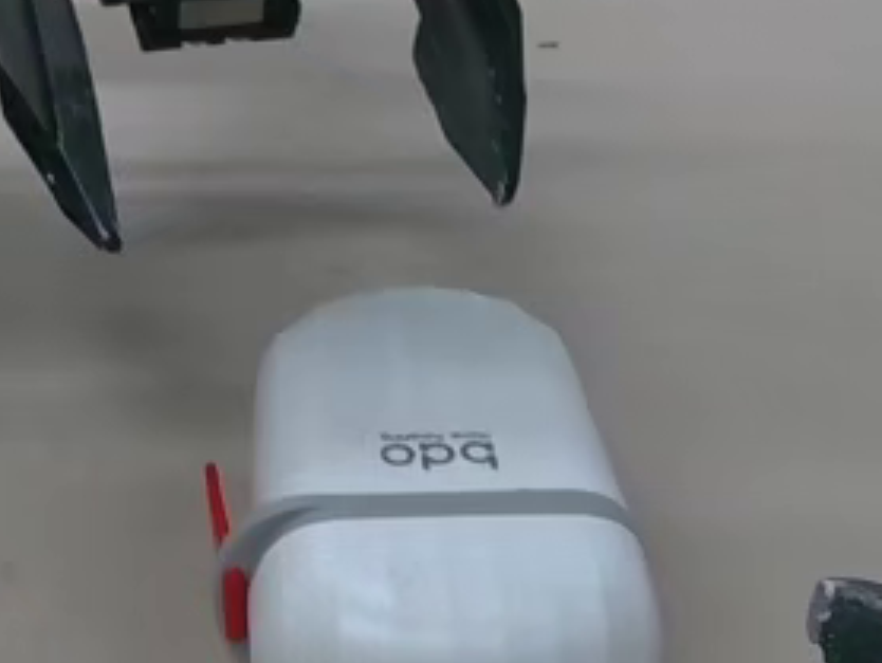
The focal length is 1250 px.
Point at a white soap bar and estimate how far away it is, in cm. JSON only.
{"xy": [455, 636], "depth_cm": 17.5}
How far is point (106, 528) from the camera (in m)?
0.248
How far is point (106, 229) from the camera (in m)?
0.221
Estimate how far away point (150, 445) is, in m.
0.266
